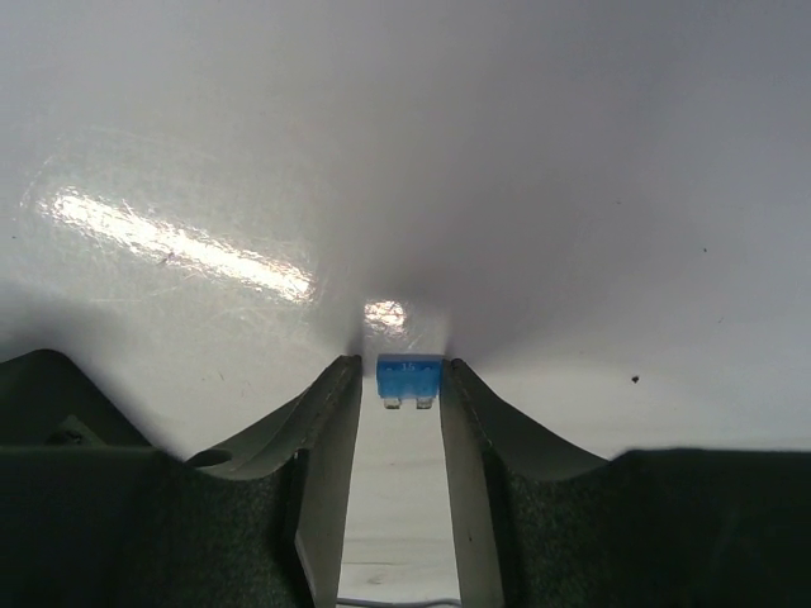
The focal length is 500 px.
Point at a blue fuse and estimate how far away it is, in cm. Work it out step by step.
Pixel: (409, 375)
Edge pixels: (408, 400), (410, 355)
Size in the image = √((410 - 408)² + (400 - 355)²) = 45 px
True size ≈ 1.4 cm
Depth = focal length × true size / size in the image = 500 × 1.4 / 45 = 15.6 cm
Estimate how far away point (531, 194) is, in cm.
12.2
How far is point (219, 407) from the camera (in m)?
0.161
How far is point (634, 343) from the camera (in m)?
0.148
